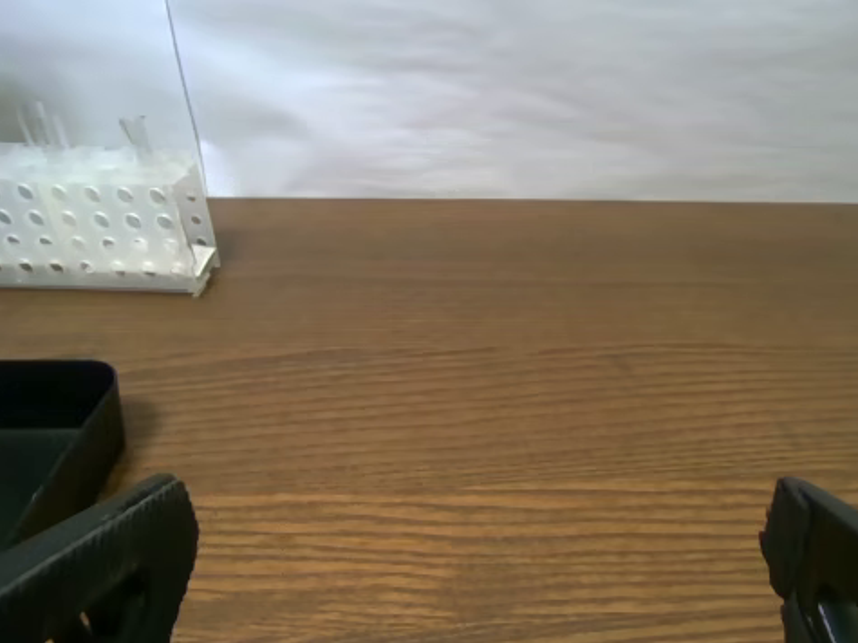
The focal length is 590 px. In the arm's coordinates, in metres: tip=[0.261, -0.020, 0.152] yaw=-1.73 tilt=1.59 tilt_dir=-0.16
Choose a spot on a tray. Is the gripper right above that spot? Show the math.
Tray: pixel (13, 423)
Where the gripper would land: below the picture
Gap right in the picture ≈ -0.267 m
Gap up in the picture ≈ 0.162 m
Picture right, in the arm's axes = (cos(yaw), sin(yaw)) = (cos(-1.73), sin(-1.73)) = (-0.159, -0.987)
Picture up, in the arm's axes = (-sin(yaw), cos(yaw)) = (0.987, -0.159)
Move = gap right * picture right + gap up * picture up = -0.267 * (-0.159, -0.987) + 0.162 * (0.987, -0.159) = (0.202, 0.238) m
New position = tip + move = (0.261, -0.020) + (0.202, 0.238) = (0.463, 0.218) m
Distance to move = sqrt(0.202^2 + 0.238^2) = 0.312 m
Lined up (within 0.02 m)? 0.312 >= 0.02, so no
